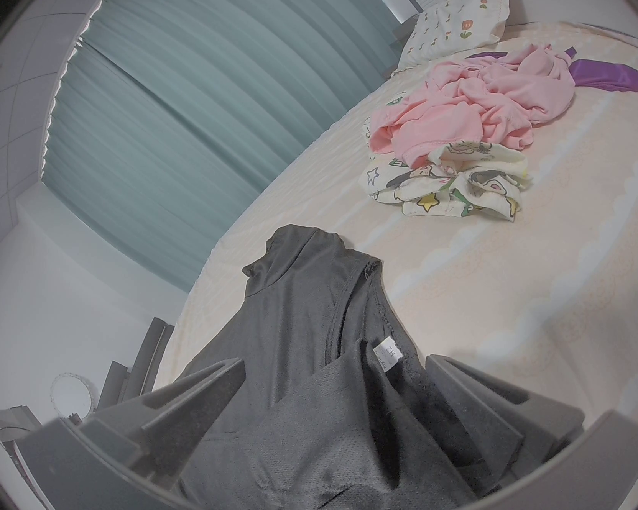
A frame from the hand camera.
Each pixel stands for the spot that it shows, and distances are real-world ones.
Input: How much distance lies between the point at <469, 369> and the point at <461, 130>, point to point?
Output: 19.2cm
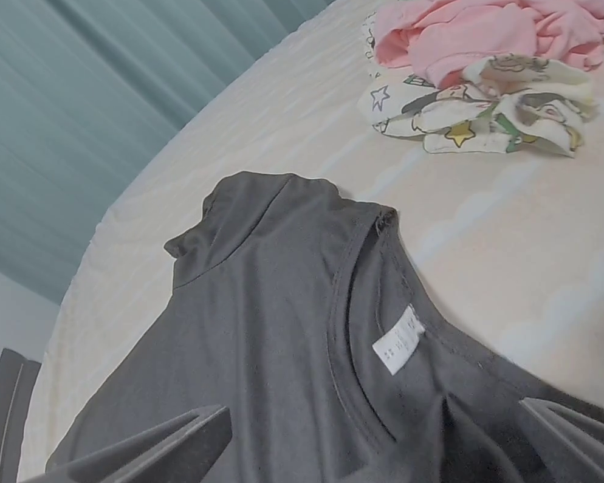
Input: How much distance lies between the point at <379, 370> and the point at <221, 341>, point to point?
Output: 14.5cm
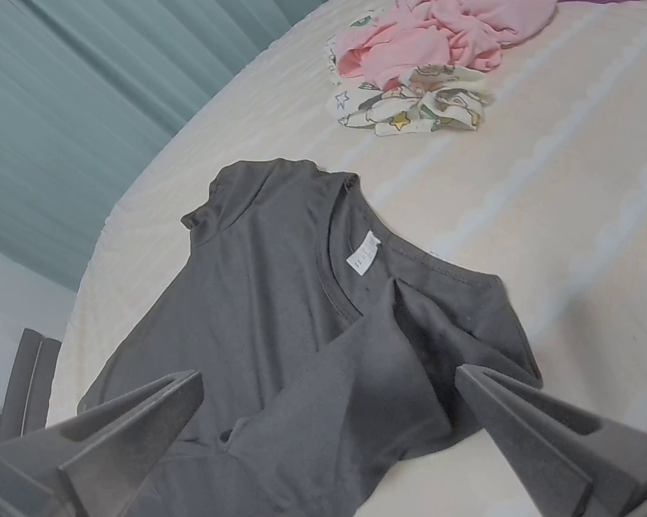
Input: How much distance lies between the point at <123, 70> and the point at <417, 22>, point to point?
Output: 155.9cm
